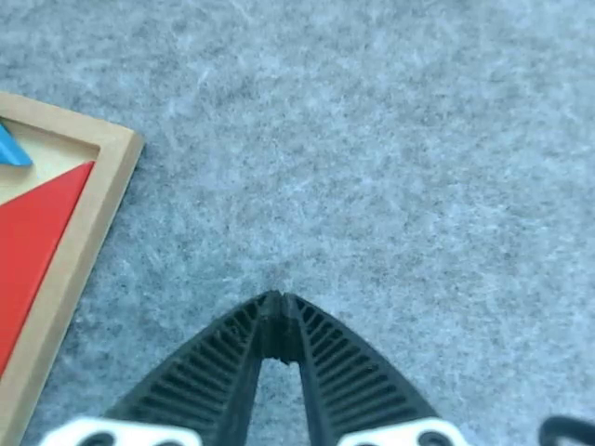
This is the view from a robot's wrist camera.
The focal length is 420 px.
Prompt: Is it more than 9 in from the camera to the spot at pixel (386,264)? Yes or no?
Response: No

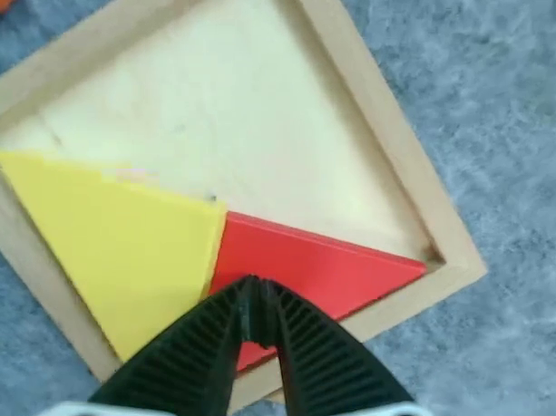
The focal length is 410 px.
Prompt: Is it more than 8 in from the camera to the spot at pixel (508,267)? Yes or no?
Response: No

